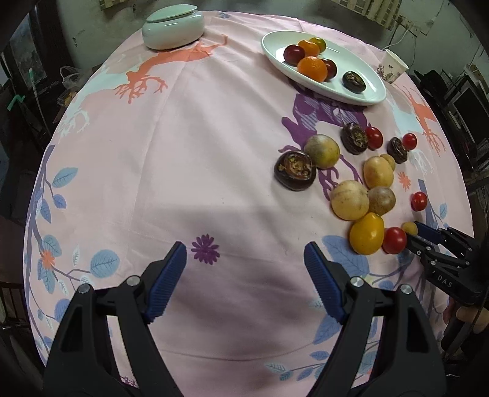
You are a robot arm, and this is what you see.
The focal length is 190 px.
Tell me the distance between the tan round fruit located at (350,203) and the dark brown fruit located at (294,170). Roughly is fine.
approx. 6 centimetres
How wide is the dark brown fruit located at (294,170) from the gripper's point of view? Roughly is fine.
approx. 4 centimetres
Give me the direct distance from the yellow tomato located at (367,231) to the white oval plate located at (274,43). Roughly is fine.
approx. 36 centimetres
